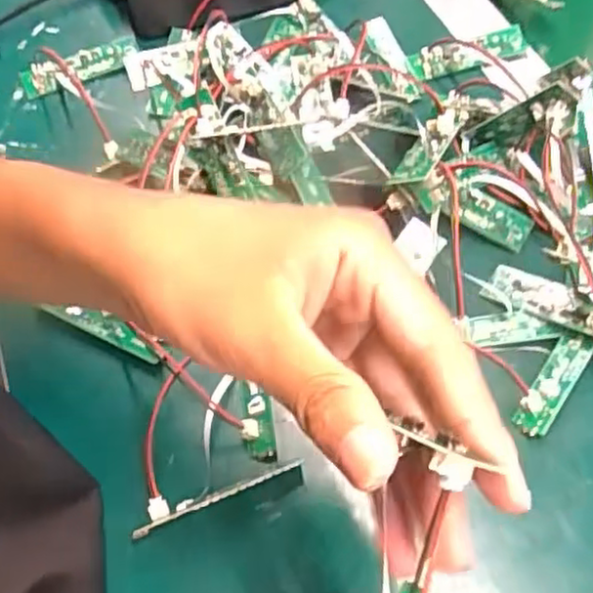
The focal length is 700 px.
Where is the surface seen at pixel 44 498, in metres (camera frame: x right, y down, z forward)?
(-0.111, 0.089, 0.307)

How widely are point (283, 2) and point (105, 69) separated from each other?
13.4 cm

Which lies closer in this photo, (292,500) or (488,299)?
(292,500)

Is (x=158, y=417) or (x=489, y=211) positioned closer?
(x=158, y=417)

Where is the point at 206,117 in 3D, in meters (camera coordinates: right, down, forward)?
(-0.049, -0.098, 0.383)

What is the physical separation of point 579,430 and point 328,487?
124mm

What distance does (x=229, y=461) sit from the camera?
0.347 metres

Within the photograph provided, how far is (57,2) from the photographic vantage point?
0.522m

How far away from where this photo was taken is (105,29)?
1.682 feet

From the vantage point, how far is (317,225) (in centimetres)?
20.4

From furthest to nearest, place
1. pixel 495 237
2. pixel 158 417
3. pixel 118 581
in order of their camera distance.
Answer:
1. pixel 495 237
2. pixel 158 417
3. pixel 118 581

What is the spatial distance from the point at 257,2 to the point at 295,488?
0.338m

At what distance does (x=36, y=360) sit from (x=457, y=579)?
239 millimetres

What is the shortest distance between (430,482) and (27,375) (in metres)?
0.265

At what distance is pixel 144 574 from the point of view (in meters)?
0.319

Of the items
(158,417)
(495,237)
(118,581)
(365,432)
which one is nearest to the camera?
(365,432)

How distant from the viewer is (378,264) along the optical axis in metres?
0.200

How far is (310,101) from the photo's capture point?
1.428ft

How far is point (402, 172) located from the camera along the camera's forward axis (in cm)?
37.7

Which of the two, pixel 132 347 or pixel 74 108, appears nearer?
pixel 132 347

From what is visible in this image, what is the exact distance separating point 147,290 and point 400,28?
400mm

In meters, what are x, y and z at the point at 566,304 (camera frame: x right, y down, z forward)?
(0.136, 0.004, 0.353)

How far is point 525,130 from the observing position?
393mm
